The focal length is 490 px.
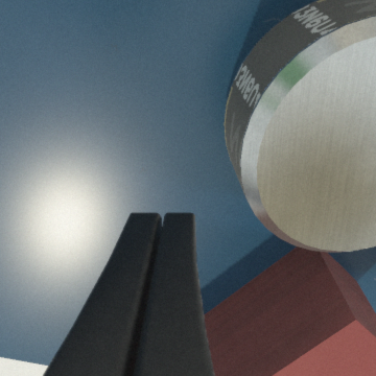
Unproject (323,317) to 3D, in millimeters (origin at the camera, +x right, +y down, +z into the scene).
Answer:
(51, 49, 183)

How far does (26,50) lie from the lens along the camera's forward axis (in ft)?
0.51

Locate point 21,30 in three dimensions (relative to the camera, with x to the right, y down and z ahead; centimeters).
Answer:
(-5.0, -4.7, 15.2)

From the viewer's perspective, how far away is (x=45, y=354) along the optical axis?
23.0 centimetres

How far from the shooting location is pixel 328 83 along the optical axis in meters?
0.14

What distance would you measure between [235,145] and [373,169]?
0.04 m

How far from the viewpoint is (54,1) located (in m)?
0.15

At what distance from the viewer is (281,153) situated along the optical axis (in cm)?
14.6

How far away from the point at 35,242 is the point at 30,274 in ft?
0.05

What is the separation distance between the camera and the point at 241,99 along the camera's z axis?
6.01 inches

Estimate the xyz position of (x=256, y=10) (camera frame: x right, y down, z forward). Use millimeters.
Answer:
(22, -57, 157)

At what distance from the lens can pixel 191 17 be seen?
0.510ft

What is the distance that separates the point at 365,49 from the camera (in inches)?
5.17

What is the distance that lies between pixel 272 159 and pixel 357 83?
3.3cm

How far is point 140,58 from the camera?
0.527ft
